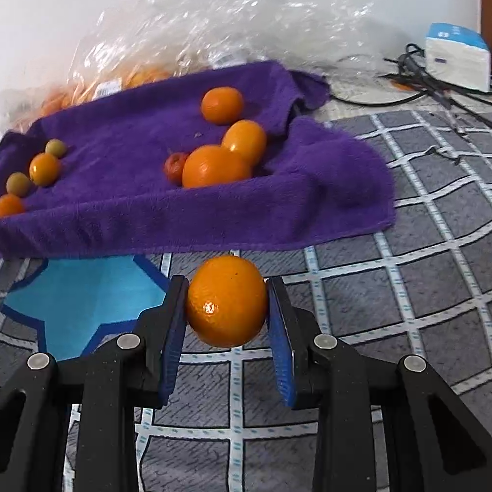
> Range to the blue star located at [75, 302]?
17.1cm
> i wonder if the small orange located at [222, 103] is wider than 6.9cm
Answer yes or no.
no
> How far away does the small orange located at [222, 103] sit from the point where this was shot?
26.0cm
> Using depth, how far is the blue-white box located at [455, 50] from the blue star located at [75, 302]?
44.8cm
